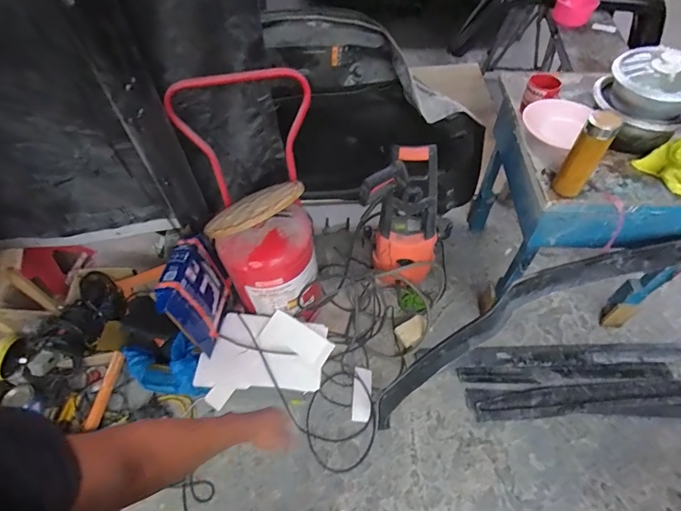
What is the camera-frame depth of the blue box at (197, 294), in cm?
132.9
